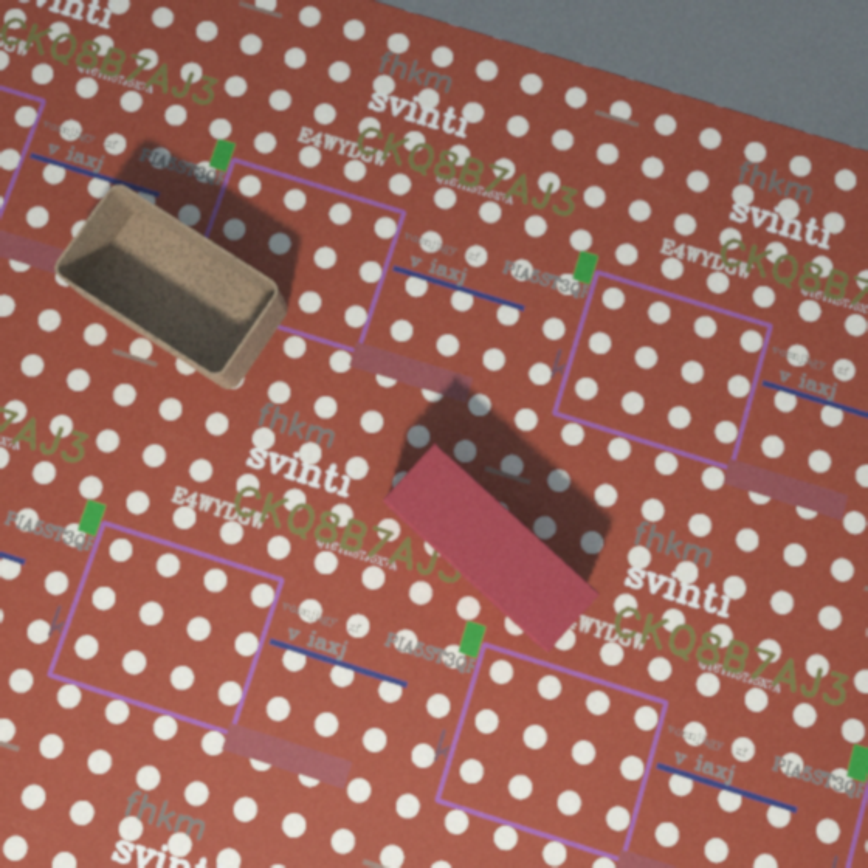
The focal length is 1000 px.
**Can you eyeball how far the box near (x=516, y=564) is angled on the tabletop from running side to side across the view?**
Approximately 43 degrees

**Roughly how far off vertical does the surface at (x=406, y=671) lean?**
Approximately 90 degrees

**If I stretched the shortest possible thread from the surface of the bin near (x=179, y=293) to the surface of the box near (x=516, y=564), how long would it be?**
Approximately 11.2 centimeters

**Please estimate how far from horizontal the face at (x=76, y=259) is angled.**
Approximately 90 degrees

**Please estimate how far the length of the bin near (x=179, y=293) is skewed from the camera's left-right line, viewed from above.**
Approximately 33 degrees

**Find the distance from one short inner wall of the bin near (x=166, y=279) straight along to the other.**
Approximately 11.0 centimeters

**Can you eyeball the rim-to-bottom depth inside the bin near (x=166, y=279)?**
Approximately 4.0 centimeters

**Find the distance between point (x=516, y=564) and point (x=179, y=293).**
Approximately 25.7 centimeters

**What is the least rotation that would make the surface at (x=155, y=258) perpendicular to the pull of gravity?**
Approximately 0 degrees

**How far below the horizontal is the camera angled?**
Approximately 83 degrees

